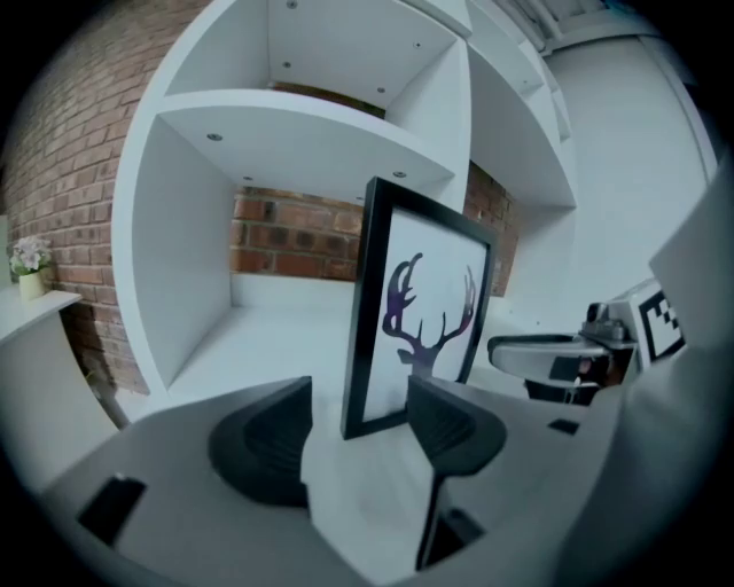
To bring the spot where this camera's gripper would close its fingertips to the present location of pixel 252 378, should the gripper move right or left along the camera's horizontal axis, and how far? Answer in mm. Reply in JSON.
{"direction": "left", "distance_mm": 129}

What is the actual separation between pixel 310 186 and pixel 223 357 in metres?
0.273

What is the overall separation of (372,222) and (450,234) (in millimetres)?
74

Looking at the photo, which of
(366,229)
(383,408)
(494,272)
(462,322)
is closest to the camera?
(366,229)

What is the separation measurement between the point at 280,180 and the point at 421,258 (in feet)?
0.800

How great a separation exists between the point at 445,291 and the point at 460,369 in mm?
102

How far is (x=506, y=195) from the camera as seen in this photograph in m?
0.603

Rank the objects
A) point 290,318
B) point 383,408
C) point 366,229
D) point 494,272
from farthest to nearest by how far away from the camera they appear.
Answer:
1. point 494,272
2. point 290,318
3. point 383,408
4. point 366,229

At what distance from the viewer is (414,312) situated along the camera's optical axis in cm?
13.1

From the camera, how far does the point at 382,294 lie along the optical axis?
0.115 meters

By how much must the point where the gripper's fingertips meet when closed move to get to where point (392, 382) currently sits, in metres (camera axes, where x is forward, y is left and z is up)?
(0.025, -0.015, -0.021)

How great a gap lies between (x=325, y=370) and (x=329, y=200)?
1.221 ft

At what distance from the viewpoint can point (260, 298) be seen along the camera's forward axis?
0.317 meters

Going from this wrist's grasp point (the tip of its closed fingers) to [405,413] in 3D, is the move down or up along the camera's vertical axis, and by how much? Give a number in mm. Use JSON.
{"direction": "down", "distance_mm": 63}

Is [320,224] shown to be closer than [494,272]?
Yes

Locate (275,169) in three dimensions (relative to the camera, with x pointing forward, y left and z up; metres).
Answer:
(0.178, 0.114, 0.159)

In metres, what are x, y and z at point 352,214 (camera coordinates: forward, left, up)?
(0.413, 0.032, 0.200)

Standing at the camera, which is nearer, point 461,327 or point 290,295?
point 461,327

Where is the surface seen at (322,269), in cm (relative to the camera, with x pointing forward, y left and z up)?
(42.8, 10.7, 6.1)

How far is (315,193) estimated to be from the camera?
0.905 feet

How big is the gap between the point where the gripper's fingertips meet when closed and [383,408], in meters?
0.056

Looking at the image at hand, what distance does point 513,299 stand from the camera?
616mm

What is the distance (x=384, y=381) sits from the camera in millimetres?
132

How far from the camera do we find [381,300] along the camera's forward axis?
117 millimetres

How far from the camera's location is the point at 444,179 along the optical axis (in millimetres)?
145

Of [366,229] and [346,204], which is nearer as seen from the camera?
[366,229]

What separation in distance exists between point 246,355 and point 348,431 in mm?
153
